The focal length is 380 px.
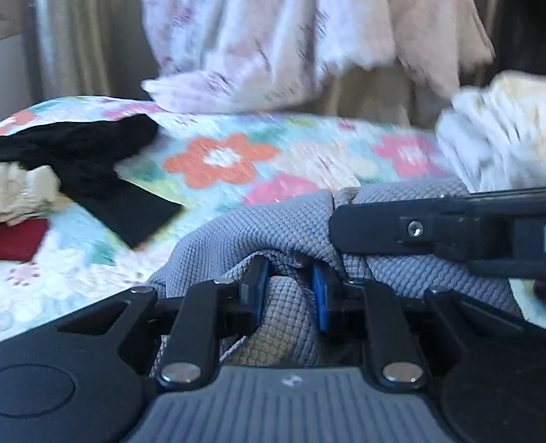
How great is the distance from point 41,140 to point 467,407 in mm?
664

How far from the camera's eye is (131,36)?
1221 mm

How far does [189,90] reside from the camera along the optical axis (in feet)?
2.487

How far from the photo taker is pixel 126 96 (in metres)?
1.310

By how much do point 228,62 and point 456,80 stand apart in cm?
53.9

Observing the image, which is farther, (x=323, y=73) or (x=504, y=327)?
(x=323, y=73)

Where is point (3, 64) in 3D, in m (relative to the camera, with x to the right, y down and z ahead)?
(-0.913, -0.486, 0.947)

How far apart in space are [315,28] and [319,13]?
38 millimetres

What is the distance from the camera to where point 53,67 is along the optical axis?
3.181 feet

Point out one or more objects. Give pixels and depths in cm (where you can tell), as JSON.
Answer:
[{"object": "grey waffle-knit garment", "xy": [234, 237]}, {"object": "black garment", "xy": [82, 156], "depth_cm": 53.9}, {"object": "floral bedspread", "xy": [224, 161], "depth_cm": 60.8}, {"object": "white crumpled cloth", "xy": [538, 131], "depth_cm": 44.2}]

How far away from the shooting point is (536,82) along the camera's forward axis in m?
0.570

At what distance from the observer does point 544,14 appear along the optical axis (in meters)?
0.746

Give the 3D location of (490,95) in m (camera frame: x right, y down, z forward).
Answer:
(0.389, -0.216, 0.571)

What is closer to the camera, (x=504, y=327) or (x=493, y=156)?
(x=504, y=327)

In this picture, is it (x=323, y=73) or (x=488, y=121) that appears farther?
(x=323, y=73)

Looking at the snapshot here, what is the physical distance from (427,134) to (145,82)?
64.0 cm

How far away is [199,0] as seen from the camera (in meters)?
0.803

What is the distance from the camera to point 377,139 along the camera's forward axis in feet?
2.282
